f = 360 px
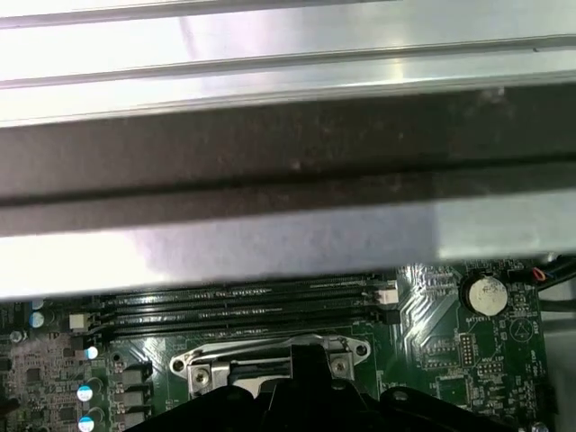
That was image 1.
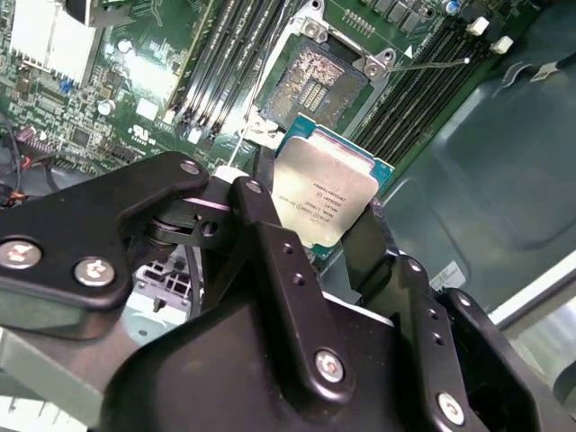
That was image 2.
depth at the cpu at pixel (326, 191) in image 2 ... 144 millimetres
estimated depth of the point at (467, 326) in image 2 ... 103 millimetres
